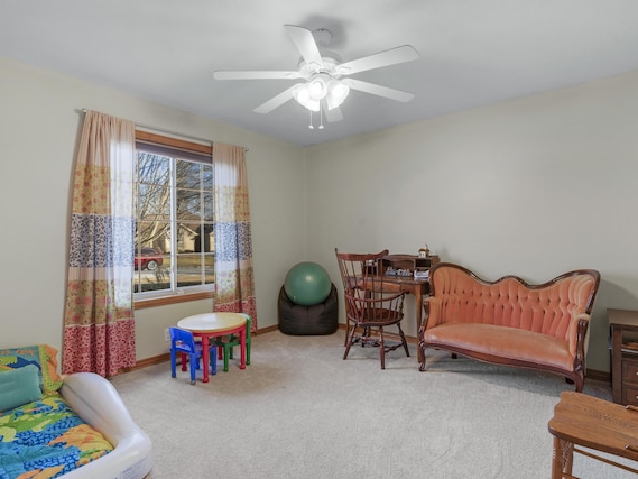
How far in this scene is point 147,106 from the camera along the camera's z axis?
3409mm

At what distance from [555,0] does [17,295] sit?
4.16 meters

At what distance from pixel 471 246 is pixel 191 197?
3.15m

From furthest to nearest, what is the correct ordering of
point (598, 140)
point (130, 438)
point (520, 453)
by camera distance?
point (598, 140)
point (520, 453)
point (130, 438)

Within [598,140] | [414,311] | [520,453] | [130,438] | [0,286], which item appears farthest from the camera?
[414,311]

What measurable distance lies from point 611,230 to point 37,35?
4676 millimetres

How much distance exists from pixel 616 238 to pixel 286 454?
317 centimetres

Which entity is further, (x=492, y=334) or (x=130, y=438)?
(x=492, y=334)

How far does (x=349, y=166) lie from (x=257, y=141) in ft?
4.14

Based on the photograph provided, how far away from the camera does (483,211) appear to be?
3.63 meters

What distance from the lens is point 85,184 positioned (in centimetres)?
297

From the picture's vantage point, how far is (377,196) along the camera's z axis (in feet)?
14.5

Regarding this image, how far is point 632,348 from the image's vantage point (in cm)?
247

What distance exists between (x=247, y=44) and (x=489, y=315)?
3.18 meters

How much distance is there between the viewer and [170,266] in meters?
3.72

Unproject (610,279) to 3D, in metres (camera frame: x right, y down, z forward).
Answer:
(2.53, 0.35, 2.97)

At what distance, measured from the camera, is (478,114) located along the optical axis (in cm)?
365

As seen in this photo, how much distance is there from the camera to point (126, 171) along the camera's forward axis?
10.5 feet

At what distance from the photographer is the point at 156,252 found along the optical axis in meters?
3.62

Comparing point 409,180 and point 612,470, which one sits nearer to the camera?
point 612,470

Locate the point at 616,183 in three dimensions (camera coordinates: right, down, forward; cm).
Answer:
(256, -48, 296)

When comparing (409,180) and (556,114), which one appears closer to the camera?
(556,114)

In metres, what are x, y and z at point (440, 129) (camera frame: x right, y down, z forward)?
(1.38, -1.25, 3.91)
